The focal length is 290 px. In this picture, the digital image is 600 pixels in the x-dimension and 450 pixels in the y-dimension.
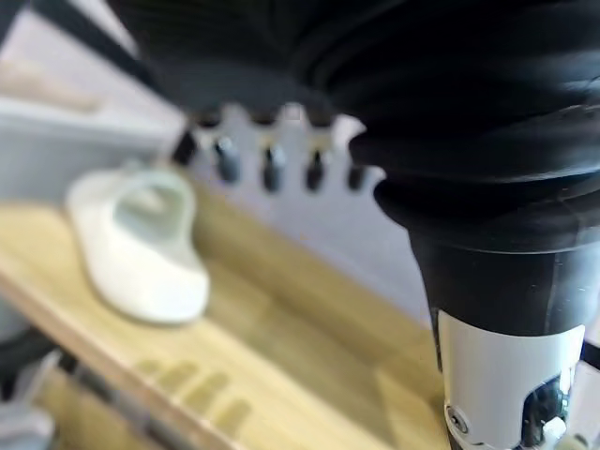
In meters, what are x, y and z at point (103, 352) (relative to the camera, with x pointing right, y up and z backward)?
(-0.131, -0.072, -0.191)

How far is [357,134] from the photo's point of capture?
0.266ft

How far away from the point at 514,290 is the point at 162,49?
118mm

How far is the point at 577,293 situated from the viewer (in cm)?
7.8

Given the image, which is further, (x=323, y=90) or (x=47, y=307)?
(x=47, y=307)

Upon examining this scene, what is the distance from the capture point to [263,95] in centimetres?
10.2

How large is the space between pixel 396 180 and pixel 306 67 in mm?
37

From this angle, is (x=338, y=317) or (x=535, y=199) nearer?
(x=535, y=199)

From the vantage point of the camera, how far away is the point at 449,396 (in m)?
0.110

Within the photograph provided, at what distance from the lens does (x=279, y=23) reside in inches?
2.56

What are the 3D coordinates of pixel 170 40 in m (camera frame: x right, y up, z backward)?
(-0.037, 0.055, -0.081)

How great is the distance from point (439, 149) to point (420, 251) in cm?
4.1

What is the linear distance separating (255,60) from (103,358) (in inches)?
7.98

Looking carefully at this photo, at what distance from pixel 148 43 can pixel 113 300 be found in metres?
0.208

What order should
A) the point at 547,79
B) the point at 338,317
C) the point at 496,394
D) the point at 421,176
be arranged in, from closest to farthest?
the point at 547,79 → the point at 421,176 → the point at 496,394 → the point at 338,317

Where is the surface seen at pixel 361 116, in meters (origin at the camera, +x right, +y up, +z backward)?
(0.014, 0.031, -0.074)

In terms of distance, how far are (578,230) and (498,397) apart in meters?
0.062

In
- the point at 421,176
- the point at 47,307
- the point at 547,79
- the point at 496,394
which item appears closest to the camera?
the point at 547,79

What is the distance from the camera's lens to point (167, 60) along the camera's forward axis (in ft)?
0.290

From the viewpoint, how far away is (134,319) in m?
0.234

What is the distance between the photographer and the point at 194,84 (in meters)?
0.098

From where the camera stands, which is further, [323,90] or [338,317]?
[338,317]

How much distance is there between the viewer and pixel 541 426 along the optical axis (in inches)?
3.66
